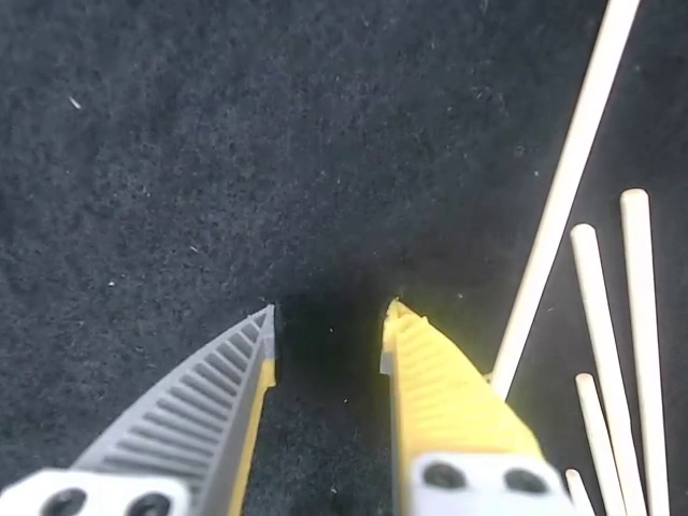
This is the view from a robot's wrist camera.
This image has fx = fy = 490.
The real-world distance between the spot at [101, 177] and the spot at [672, 132] is approximately 14 cm.
distance from the spot at [529, 277] to the spot at [344, 433] is roughly 7 cm
In camera coordinates, the spot at [672, 132] has a depth of 12 cm.
Looking at the spot at [643, 43] and the spot at [344, 433], what sits nearer the lens is the spot at [643, 43].
The spot at [529, 277] sits 13 cm from the camera.
In this image, the depth of the spot at [101, 177] is roughly 12 cm.
The spot at [631, 464] appears at a camera distance of 15 cm.
In the real scene, the spot at [643, 43] and the spot at [631, 464] are separated by 12 cm, point to point.
